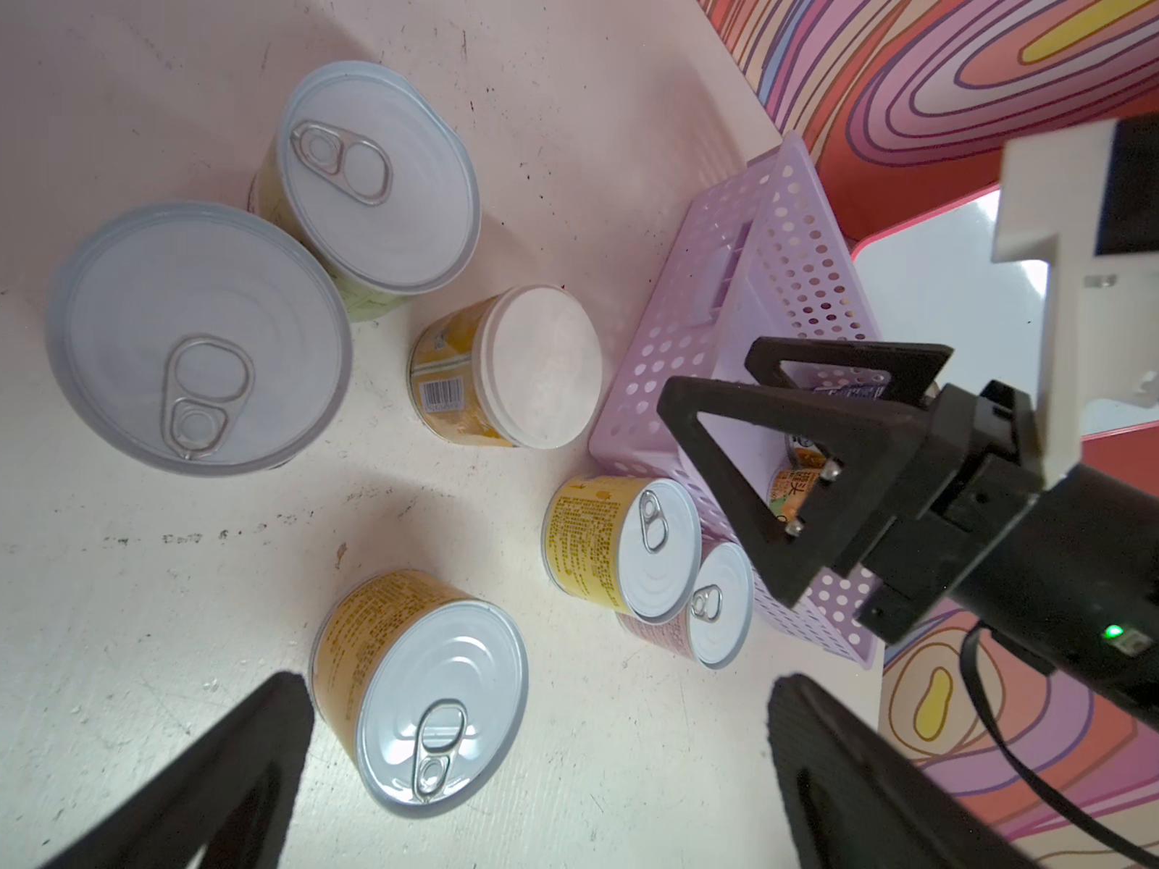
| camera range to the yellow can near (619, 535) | 0.25 meters. |
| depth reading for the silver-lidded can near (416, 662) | 0.18 meters. |
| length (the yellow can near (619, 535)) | 0.09 meters. |
